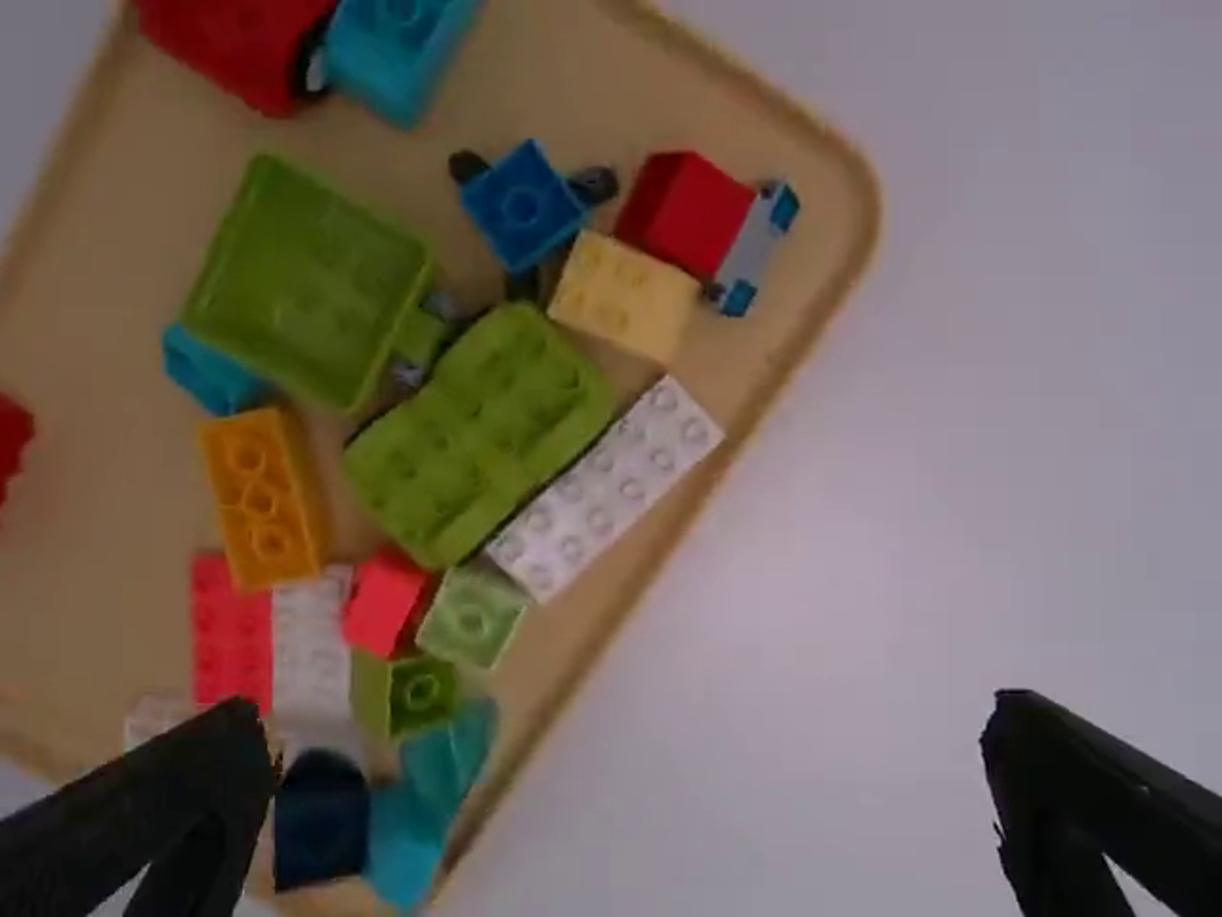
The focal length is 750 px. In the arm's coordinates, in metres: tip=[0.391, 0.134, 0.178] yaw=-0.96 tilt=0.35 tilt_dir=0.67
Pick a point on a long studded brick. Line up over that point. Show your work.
Long studded brick: at (600, 488)
Spot straight below the gripper: (639, 506)
Offset right in the image ≈ -0.014 m
Offset up in the image ≈ 0.008 m
Image right, in the arm's axes = (cos(yaw), sin(yaw)) = (cos(-0.96), sin(-0.96)) = (0.574, -0.819)
Image up, in the arm's axes = (-sin(yaw), cos(yaw)) = (0.819, 0.574)
Move = offset right × image right + offset up × image up = -0.014 × (0.574, -0.819) + 0.008 × (0.819, 0.574) = (-0.001, 0.016) m
New position = tip + move = (0.391, 0.134) + (-0.001, 0.016) = (0.390, 0.150) m
Length of the move = √((-0.001)² + 0.016²) = 0.016 m
Lined up before moving (within 0.02 m)? 0.016 < 0.02, so yes
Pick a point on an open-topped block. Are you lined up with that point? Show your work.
Open-topped block: at (308, 283)
Spot straight below the gripper: (639, 506)
Offset right in the image ≈ -0.108 m
Offset up in the image ≈ 0.079 m
Image right, in the arm's axes = (cos(yaw), sin(yaw)) = (cos(-0.96), sin(-0.96)) = (0.574, -0.819)
Image up, in the arm's axes = (-sin(yaw), cos(yaw)) = (0.819, 0.574)
Move = offset right × image right + offset up × image up = -0.108 × (0.574, -0.819) + 0.079 × (0.819, 0.574) = (0.003, 0.134) m
New position = tip + move = (0.391, 0.134) + (0.003, 0.134) = (0.394, 0.268) m
Length of the move = √(0.003² + 0.134²) = 0.134 m
Lined up (within 0.02 m)? 0.134 ≥ 0.02, so no
